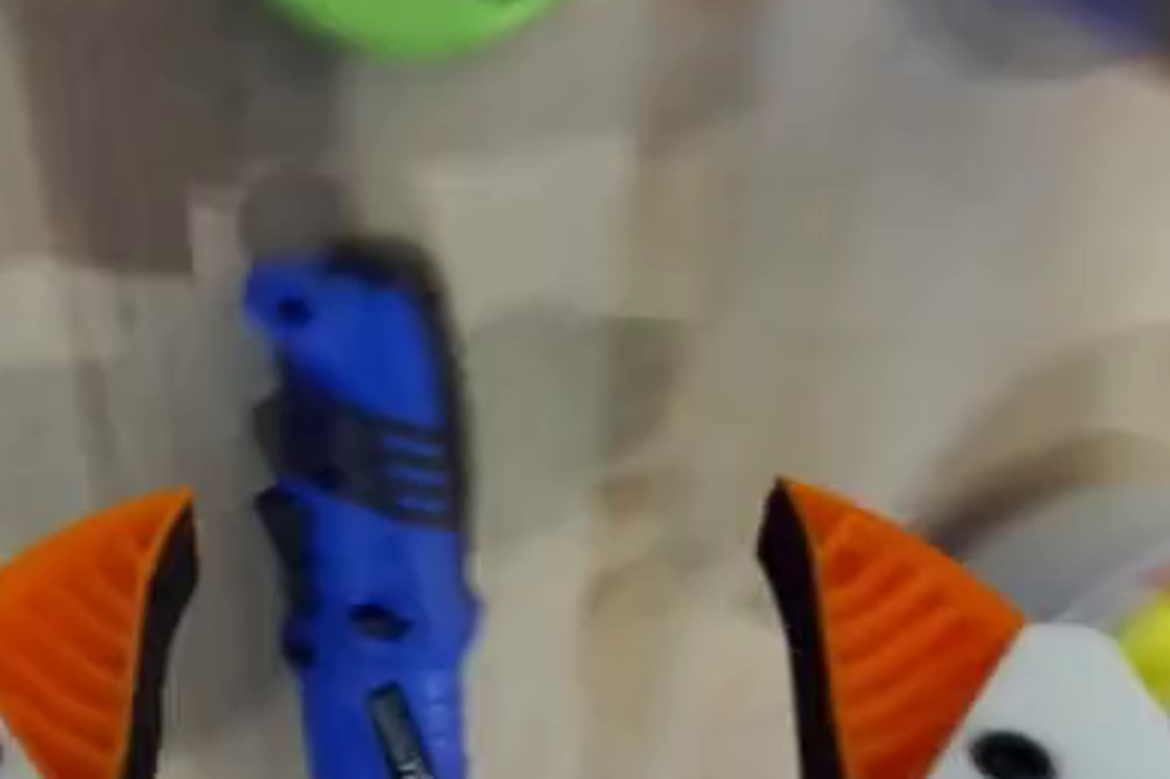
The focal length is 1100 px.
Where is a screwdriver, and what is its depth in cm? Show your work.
Location: (365, 585)
Edge pixels: (282, 567), (468, 553)
Size in the image = √((468 − 282)² + (567 − 553)²) = 187 px
Physical size ≈ 4.6 cm
Distance = focal length × physical size / size in the image = 1100 × 4.6 / 187 = 27.1 cm
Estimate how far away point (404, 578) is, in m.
0.268
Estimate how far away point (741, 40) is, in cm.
26.0
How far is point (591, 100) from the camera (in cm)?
25.7
